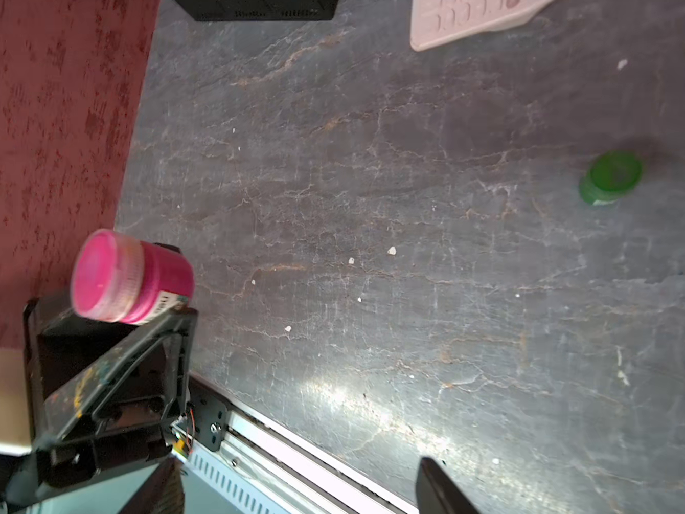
**Question:** To drag a cursor across this photo from the pink lid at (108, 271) to the green jar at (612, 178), which way would you move the mouse, left or right?
A: right
B: left
**Answer:** A

**Question:** If a scanner moves across this frame left to right, which of the green jar or the pink lid gets scanned earlier?
A: the green jar
B: the pink lid
**Answer:** B

**Question:** If the camera focused exactly on the green jar, would the pink lid be blurred because it lies behind the focus or in front of the focus?
A: behind the focus
B: in front of the focus
**Answer:** B

